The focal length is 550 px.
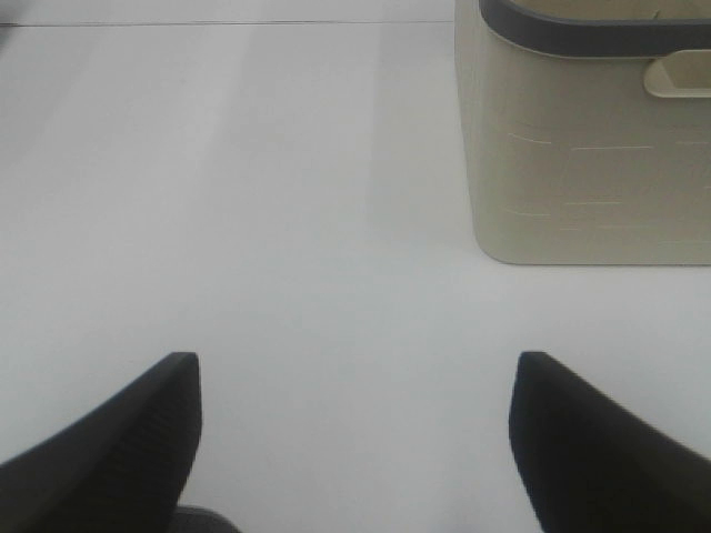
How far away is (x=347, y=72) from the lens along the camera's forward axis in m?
0.636

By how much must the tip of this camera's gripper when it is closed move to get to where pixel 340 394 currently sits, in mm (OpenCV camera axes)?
(-11, 72, 268)

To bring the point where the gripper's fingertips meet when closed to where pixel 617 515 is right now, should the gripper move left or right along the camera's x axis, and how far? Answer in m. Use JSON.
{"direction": "right", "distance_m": 0.037}

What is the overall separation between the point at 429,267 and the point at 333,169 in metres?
0.146

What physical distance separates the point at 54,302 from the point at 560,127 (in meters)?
0.399

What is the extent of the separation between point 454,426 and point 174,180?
0.343 m

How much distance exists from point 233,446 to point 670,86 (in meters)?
0.336

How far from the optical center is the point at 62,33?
0.717 meters

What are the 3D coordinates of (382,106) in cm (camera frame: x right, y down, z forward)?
(2.9, -15.1, 59.5)

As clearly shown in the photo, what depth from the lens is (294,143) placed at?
56.1 centimetres

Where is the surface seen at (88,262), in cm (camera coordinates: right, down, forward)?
(-22.7, 1.3, 47.5)

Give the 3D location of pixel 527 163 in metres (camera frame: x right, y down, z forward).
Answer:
(0.110, -0.054, 0.357)

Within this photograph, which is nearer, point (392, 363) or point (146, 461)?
point (146, 461)

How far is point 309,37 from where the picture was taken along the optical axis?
2.259ft

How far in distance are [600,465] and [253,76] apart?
621 millimetres

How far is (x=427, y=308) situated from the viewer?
431 millimetres

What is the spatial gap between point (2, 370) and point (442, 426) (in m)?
0.322

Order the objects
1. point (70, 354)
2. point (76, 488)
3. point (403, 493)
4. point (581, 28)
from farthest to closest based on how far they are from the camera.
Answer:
1. point (70, 354)
2. point (403, 493)
3. point (581, 28)
4. point (76, 488)

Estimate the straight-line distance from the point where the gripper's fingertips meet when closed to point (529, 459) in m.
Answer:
0.037

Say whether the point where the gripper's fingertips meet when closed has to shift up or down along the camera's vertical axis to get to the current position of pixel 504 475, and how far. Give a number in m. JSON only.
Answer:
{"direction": "down", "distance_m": 0.111}

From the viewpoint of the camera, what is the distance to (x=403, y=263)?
459 mm

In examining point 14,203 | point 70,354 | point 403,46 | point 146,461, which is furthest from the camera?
point 403,46

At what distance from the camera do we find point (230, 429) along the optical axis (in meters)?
0.376

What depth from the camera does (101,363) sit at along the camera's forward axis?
0.414 m

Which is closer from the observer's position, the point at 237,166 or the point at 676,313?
the point at 676,313

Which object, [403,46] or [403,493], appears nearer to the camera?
[403,493]

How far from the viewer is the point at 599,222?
1.309ft
